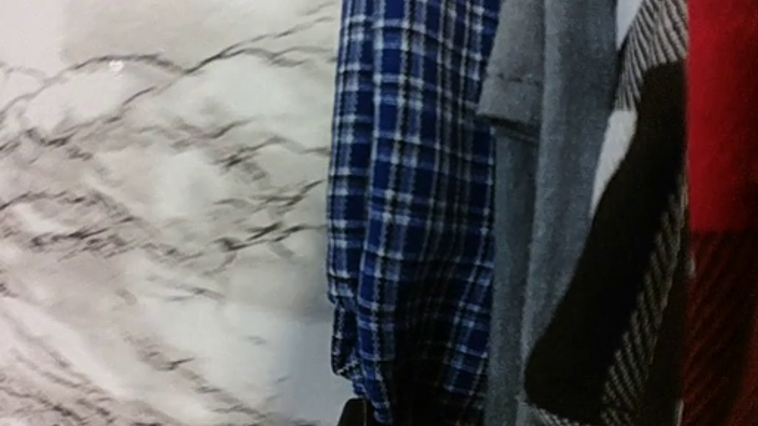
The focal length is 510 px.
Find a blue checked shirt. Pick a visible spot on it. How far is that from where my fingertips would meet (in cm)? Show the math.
Where the fingertips would meet: at (371, 419), depth ≈ 9.4 cm
Blue checked shirt: at (412, 150), depth ≈ 7.9 cm
Ahead = object depth - fingertip depth = 7.9 - 9.4 = -1.5 cm
Right of the fingertips ≈ 0.6 cm
Down from the fingertips ≈ -5.4 cm
Straight-line distance = sqrt(ahead^2 + right^2 + down^2) = sqrt((-1.5)^2 + 0.6^2 + (-5.4)^2) = 5.6 cm
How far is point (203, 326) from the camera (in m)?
0.106
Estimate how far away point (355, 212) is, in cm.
8.5
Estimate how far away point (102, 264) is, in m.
0.109
